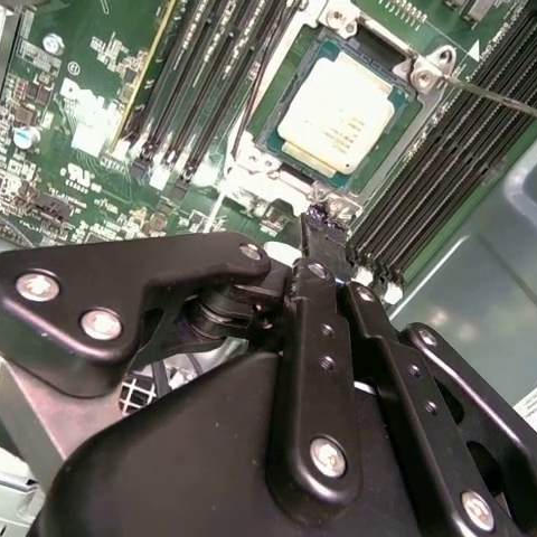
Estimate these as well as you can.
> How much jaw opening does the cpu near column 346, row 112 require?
4.2 cm
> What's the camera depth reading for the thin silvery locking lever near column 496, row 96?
15.9 cm
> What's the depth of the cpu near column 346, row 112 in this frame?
19.8 cm
